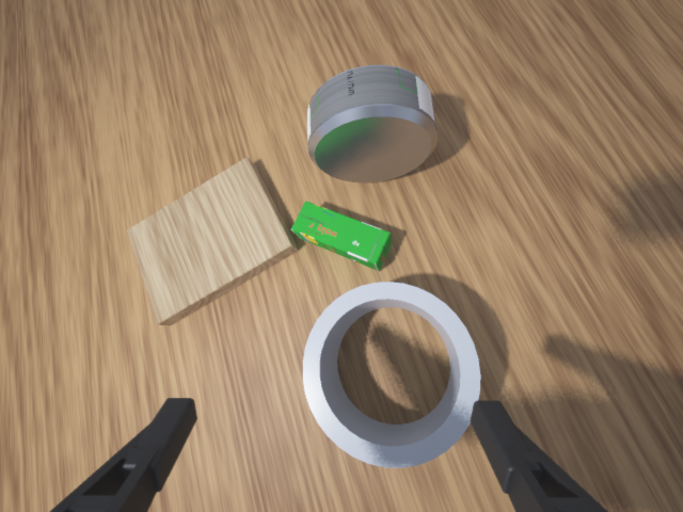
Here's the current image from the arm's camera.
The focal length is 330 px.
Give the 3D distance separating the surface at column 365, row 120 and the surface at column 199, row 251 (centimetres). 16.2
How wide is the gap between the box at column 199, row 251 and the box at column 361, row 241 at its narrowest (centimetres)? 0.6
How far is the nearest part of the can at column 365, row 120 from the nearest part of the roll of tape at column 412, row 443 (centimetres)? 8.7
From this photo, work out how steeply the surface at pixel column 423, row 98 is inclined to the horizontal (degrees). 54
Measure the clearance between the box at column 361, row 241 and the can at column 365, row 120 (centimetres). 2.4
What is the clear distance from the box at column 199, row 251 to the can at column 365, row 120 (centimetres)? 4.8
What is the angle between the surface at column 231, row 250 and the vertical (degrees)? 90
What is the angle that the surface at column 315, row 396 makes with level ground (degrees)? 0
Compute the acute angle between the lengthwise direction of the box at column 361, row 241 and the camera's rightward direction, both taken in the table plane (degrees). 25
